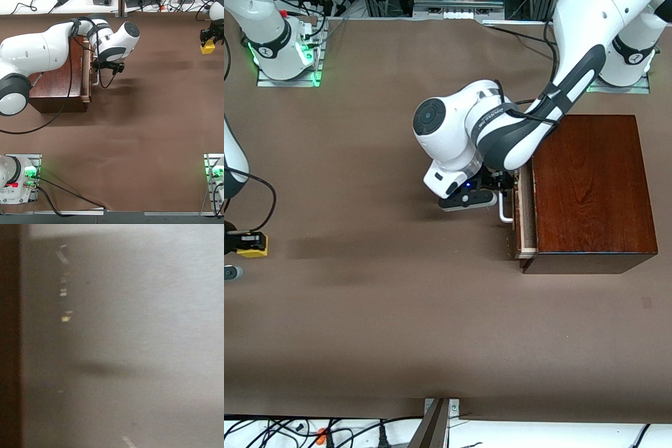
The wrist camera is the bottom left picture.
Input: What depth does the camera see pixel (x=21, y=284) at?
Output: 28.6 cm
Input: I want to know how far pixel (x=143, y=435) is from the camera.
Output: 25.7 cm
Input: In this picture, how far from the camera is pixel (x=126, y=435)?
Output: 26.1 cm
Input: Guess how far pixel (x=217, y=430) is from the lens.
Output: 24.0 cm
Input: If I drew a straight line from pixel (x=143, y=435) to pixel (x=174, y=429), how long would it be?
Output: 2.2 cm
Input: how far is pixel (x=126, y=435) from pixel (x=9, y=408) in real life
Output: 8.5 cm
Input: Has pixel (x=174, y=429) got more than 10 cm of space between it and the camera?
Output: Yes
